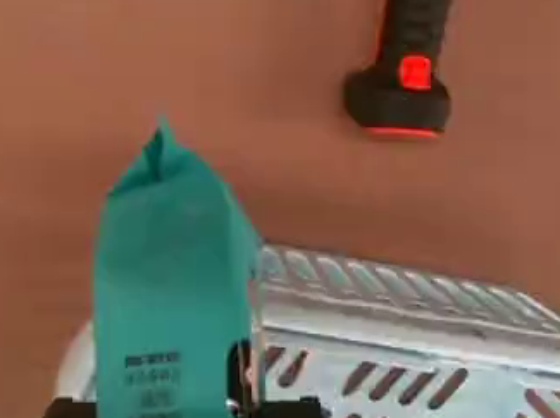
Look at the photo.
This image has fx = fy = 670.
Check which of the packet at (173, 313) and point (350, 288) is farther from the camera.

Point (350, 288)

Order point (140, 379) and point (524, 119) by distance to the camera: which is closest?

Point (140, 379)

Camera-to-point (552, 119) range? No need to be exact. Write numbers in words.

Seventeen inches

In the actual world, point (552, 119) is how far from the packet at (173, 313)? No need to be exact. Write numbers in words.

Fifteen inches

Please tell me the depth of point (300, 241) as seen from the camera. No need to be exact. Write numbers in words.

Seventeen inches

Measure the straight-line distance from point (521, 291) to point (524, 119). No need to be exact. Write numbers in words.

Five inches

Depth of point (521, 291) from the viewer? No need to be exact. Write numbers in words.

Eighteen inches

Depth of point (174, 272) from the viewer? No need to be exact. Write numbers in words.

Five inches

